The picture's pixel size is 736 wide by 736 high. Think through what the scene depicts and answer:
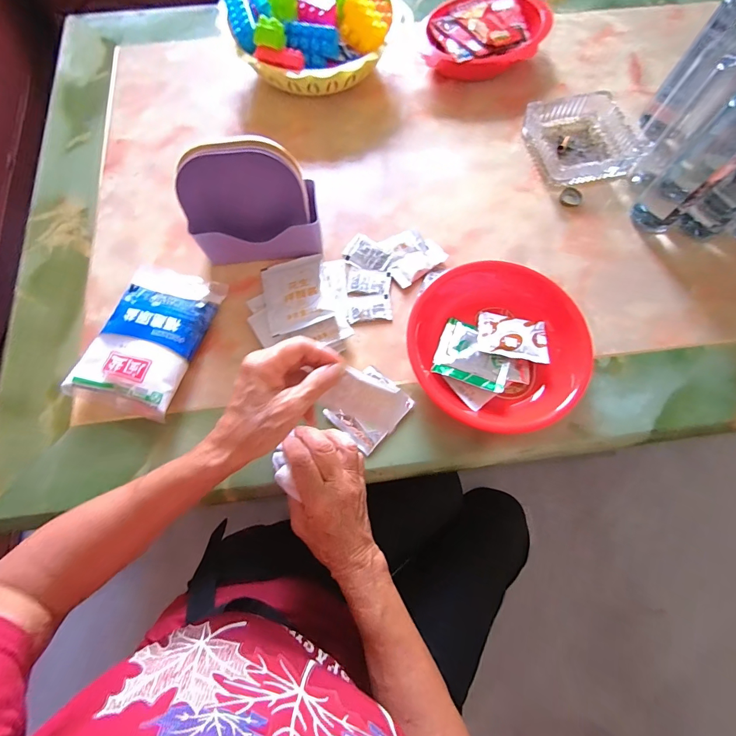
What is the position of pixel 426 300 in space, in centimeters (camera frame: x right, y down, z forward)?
(6.6, -7.6, 42.3)

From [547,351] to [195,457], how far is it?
1.192ft

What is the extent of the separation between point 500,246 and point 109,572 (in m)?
0.523

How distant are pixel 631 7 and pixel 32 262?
0.996m

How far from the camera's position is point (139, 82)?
0.576 m

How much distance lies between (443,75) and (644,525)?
953 mm

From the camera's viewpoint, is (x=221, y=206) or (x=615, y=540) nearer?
(x=221, y=206)

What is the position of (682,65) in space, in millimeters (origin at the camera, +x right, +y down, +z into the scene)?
(390, -376, 468)

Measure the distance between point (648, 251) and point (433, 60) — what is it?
396mm

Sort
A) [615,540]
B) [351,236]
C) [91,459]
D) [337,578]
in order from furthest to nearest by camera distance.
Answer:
[615,540], [351,236], [91,459], [337,578]

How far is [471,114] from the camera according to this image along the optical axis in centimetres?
55.1

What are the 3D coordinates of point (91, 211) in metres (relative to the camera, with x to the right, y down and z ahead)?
(-0.367, -0.207, 0.500)

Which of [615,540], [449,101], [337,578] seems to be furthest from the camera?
[615,540]

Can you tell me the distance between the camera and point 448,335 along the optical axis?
43.4 centimetres

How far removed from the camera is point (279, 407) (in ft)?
0.949

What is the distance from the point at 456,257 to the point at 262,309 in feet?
0.816

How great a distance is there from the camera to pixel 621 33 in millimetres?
613

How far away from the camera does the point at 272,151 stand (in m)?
0.385

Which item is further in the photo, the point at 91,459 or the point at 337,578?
the point at 91,459

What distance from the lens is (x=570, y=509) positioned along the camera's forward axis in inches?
32.99

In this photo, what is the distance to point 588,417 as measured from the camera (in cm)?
41.9

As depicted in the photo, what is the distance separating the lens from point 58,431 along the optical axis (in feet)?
1.343

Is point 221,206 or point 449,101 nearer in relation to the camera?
point 221,206
